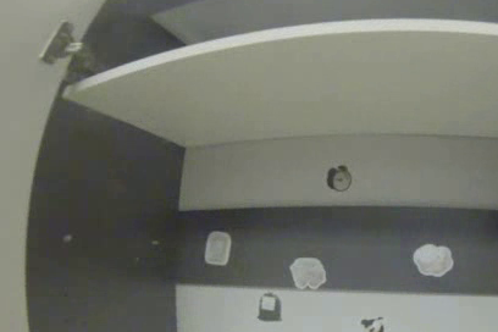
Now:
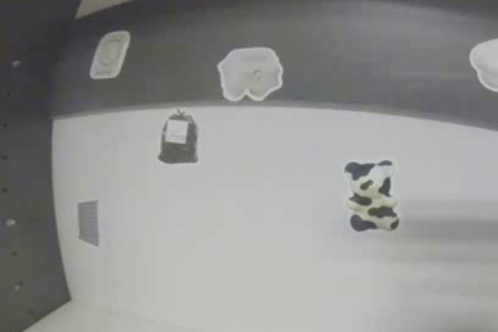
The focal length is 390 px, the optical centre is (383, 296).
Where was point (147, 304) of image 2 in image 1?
out of view
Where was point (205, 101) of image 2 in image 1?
[284, 287]
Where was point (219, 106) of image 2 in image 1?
[292, 290]
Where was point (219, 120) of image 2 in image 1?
[291, 297]
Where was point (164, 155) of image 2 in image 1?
[260, 316]
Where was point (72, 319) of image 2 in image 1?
out of view
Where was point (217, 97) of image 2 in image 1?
[291, 285]
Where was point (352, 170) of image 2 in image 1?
[364, 323]
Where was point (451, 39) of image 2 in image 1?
[404, 246]
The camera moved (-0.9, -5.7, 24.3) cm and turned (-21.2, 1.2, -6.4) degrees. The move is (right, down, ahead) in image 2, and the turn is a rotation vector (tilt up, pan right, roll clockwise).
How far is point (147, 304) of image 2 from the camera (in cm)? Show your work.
Same point in image 1: out of view, so can't triangulate
Depth ≈ 29.9 cm
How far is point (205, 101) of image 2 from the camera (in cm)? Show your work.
Same point in image 1: (284, 287)
Lens distortion: too large to triangulate
Depth ≈ 21.2 cm
